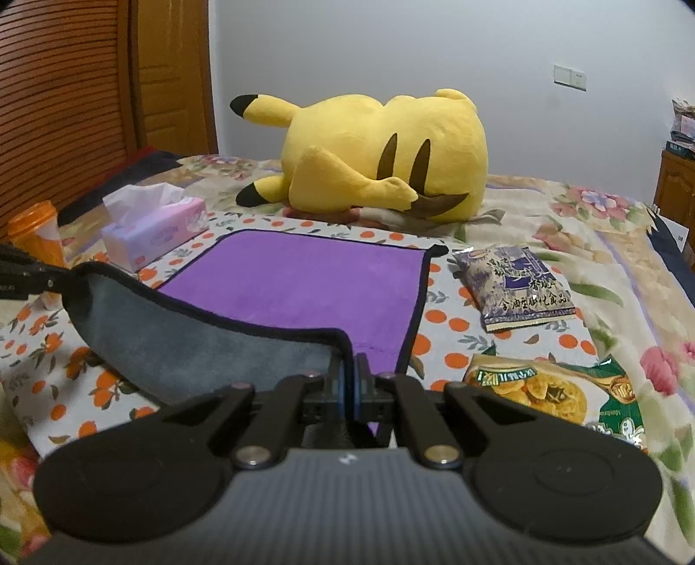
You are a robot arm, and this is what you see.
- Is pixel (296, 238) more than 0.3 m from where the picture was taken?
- yes
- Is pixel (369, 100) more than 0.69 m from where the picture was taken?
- no
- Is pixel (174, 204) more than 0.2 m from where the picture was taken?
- yes
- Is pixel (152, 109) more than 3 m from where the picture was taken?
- no
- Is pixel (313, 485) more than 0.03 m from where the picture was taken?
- yes
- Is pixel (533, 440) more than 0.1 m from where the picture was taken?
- no
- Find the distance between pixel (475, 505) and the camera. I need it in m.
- 0.041 m
